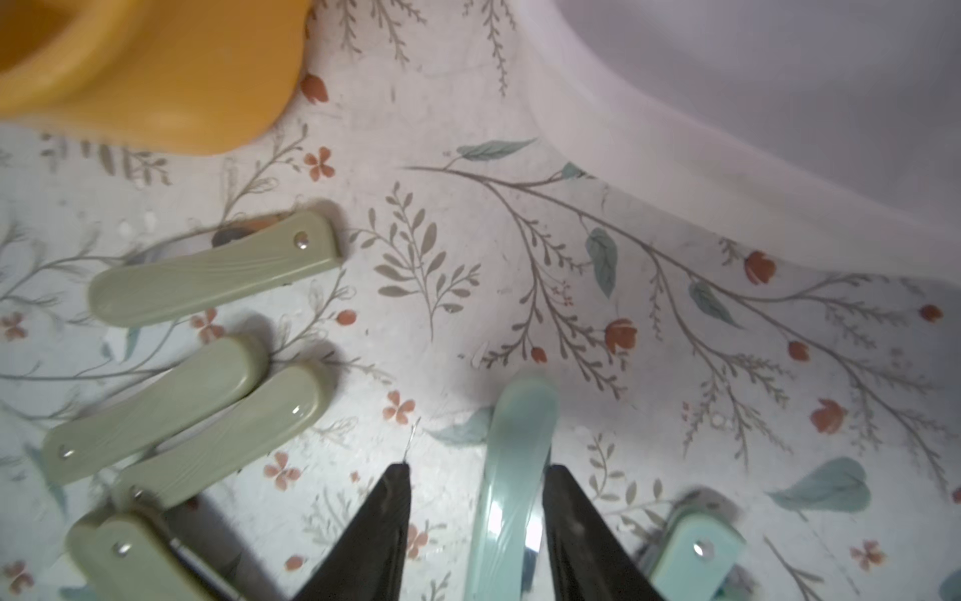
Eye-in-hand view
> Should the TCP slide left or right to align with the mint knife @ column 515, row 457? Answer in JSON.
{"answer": "right"}
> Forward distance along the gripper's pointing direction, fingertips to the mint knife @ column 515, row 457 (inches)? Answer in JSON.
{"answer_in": 1.0}
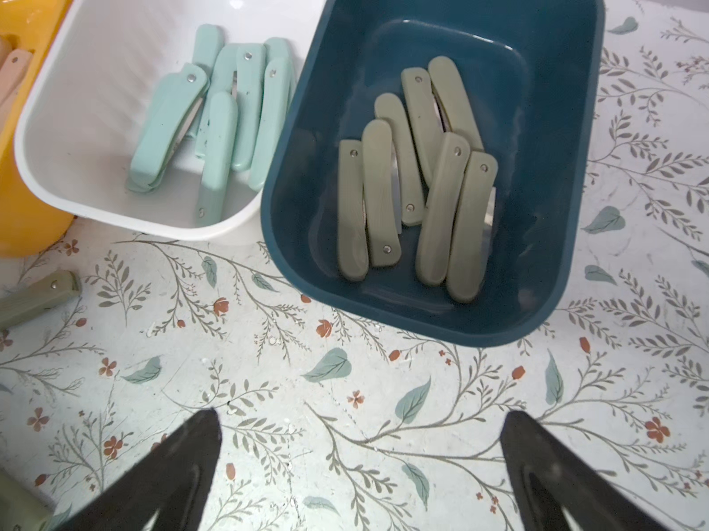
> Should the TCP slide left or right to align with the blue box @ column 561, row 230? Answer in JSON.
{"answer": "right"}
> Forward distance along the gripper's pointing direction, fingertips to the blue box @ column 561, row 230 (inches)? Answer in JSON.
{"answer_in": 3.4}
